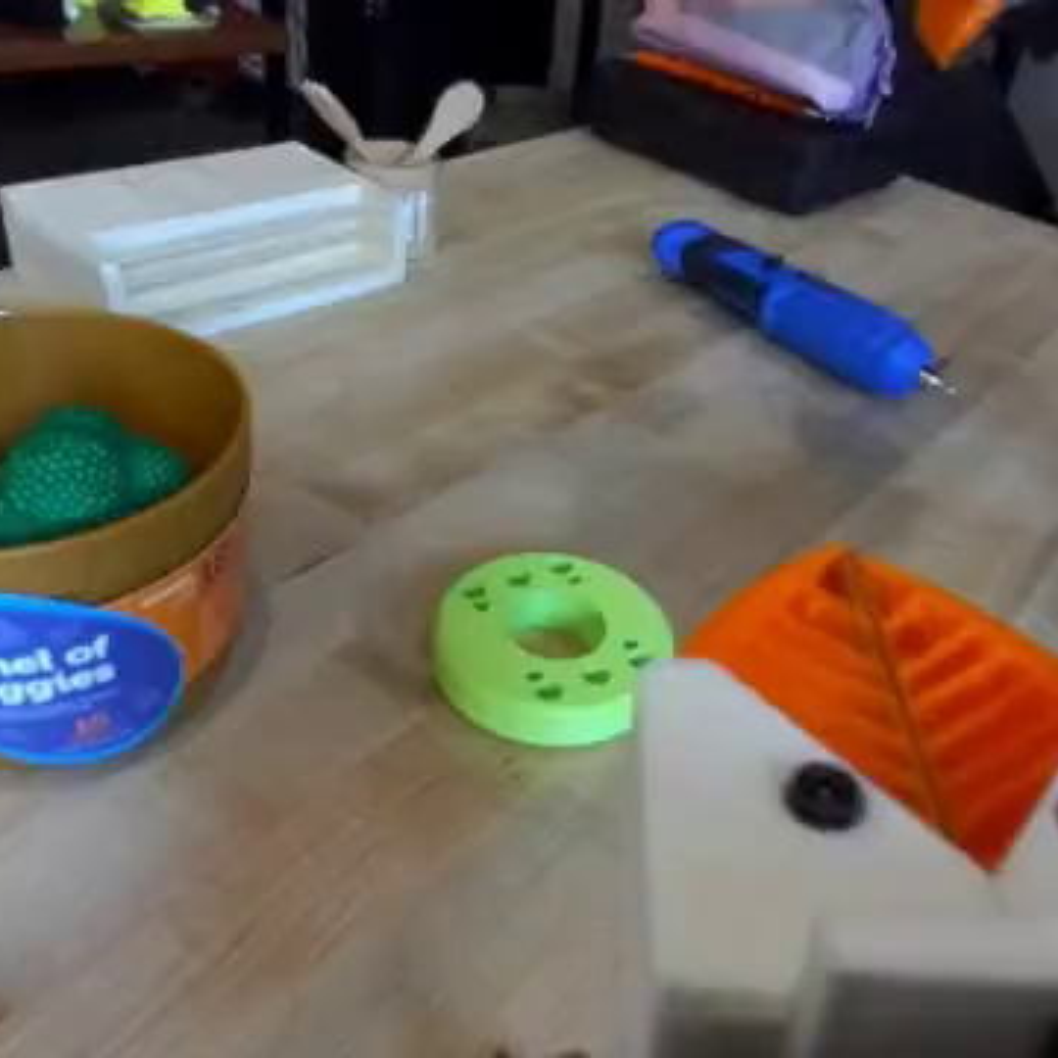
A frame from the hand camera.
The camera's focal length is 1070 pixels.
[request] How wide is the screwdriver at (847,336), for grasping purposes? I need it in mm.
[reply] 43
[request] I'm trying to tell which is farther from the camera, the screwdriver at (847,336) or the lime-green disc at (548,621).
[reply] screwdriver
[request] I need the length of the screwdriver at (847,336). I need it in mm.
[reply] 210
